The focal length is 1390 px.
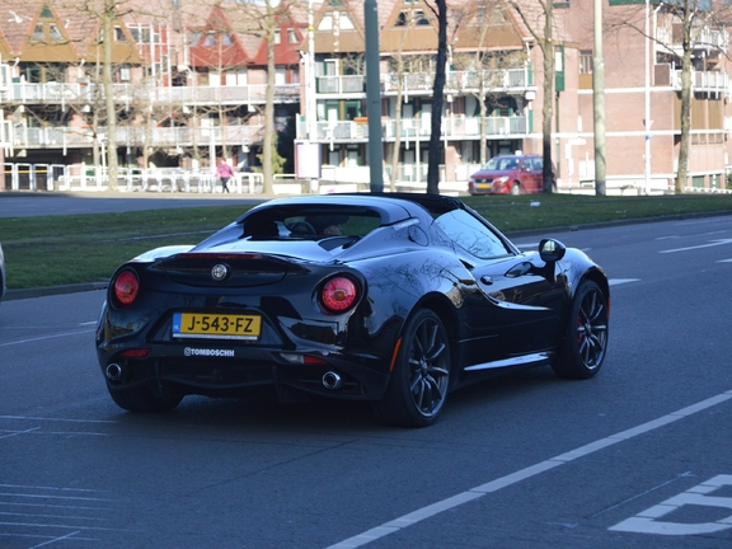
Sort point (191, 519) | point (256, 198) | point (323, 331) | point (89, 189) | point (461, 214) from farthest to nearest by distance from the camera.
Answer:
1. point (89, 189)
2. point (256, 198)
3. point (461, 214)
4. point (323, 331)
5. point (191, 519)

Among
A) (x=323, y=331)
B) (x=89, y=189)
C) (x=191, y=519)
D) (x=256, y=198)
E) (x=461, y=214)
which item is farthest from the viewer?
(x=89, y=189)

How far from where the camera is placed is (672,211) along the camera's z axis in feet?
122

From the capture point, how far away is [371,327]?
24.1 feet

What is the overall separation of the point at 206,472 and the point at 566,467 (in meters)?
1.74

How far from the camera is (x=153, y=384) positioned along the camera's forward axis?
766 cm

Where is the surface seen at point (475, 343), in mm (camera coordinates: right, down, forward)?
(656, 413, 8270)

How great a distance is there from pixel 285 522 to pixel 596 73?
1537 inches

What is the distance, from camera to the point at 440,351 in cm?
788

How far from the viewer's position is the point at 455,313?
315 inches

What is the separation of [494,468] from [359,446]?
0.89 meters

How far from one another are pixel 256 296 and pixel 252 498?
1500 millimetres

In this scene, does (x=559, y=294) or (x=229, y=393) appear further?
(x=559, y=294)

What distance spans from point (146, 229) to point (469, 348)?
68.9 ft

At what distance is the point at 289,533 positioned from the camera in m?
5.53

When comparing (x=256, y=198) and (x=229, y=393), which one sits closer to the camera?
(x=229, y=393)

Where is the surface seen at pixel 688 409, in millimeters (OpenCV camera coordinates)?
(1925, 809, 8271)

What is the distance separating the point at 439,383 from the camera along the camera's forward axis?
7.92m

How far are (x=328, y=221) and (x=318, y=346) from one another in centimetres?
139

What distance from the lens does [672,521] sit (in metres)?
5.65

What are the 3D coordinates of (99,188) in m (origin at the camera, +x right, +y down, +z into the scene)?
(-12.74, -4.10, 66.38)

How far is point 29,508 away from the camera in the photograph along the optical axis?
603 cm
